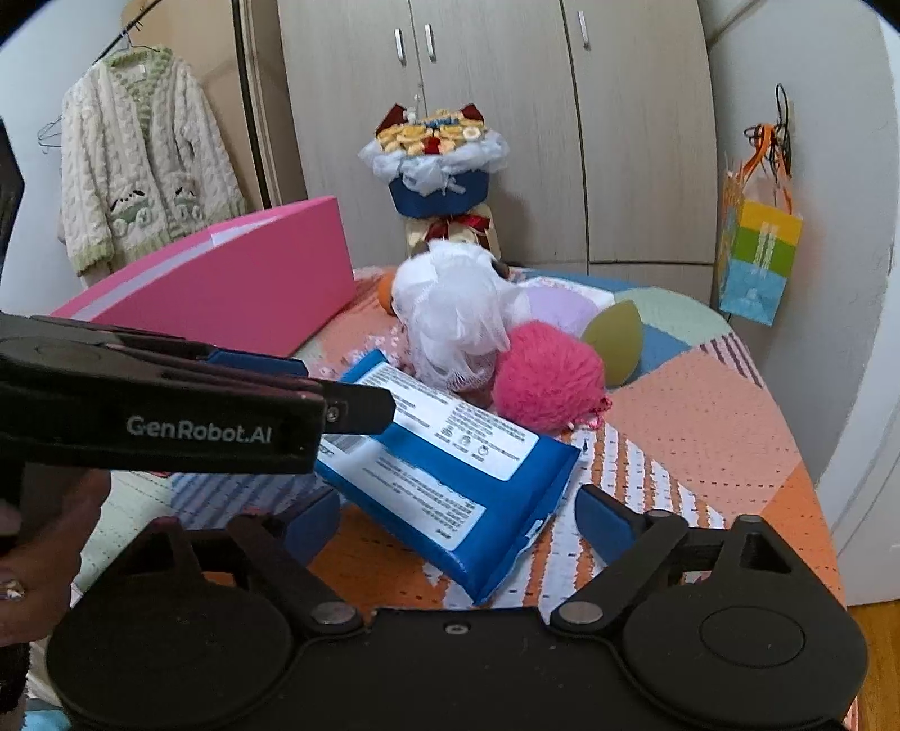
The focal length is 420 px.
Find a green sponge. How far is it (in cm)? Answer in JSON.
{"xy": [613, 343], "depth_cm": 23.5}
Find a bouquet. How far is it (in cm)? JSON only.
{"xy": [439, 163], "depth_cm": 64.8}
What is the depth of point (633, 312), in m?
0.232
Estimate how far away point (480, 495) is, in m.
0.159
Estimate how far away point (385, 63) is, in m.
0.750
